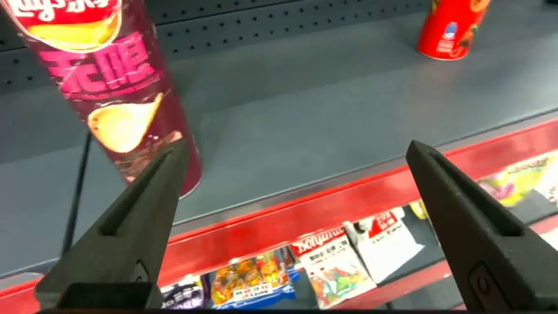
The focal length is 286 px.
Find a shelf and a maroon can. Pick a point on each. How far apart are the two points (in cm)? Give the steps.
Shelf: pixel (332, 105), depth ~ 33.0 cm
Maroon can: pixel (122, 96), depth ~ 17.2 cm
Offset across the image ~ 15.9 cm
Depth offset = 33.0 - 17.2 = 15.8 cm
Distance = sqrt(offset across the image**2 + depth offset**2) = sqrt(15.9**2 + 15.8**2) = 22.4 cm
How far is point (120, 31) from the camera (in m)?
0.152
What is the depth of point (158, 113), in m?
0.190
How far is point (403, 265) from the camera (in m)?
0.619
